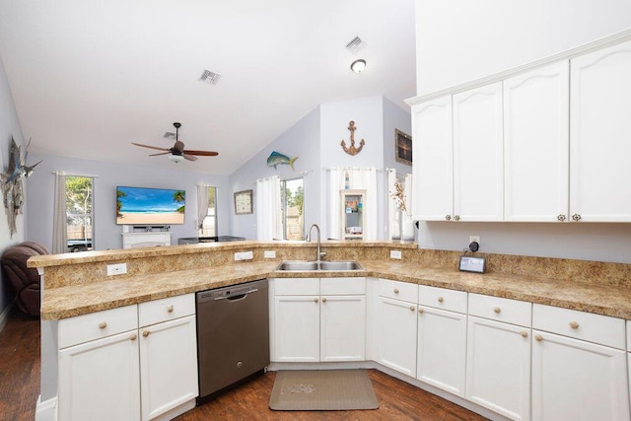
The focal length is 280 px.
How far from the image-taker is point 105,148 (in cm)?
566

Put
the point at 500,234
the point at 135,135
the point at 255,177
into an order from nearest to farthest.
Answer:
the point at 500,234, the point at 135,135, the point at 255,177

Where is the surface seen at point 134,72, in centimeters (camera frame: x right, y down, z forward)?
(-244, -186, 374)

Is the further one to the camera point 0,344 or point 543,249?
point 0,344

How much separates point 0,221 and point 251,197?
14.3 feet

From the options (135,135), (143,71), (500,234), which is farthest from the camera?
(135,135)

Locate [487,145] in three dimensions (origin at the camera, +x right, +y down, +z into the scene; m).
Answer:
(1.25, -0.47, 2.02)

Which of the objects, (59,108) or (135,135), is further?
(135,135)

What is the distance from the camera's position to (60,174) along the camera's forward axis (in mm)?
5699

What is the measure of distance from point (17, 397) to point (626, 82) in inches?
178

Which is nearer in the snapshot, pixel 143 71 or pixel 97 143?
pixel 143 71

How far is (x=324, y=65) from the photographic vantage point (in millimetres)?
4113

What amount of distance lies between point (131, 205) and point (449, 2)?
23.1 feet

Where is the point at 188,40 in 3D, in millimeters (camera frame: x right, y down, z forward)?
(-1534, -2053, 3354)

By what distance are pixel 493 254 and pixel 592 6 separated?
5.82ft

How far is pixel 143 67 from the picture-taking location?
3.68 m

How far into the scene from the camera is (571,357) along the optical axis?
147cm

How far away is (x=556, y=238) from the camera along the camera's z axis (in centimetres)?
197

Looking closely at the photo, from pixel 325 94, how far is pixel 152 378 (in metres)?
4.55

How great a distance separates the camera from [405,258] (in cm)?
264

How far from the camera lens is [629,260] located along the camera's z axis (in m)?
1.73

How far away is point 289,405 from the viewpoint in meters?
1.92

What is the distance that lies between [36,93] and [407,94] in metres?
5.79
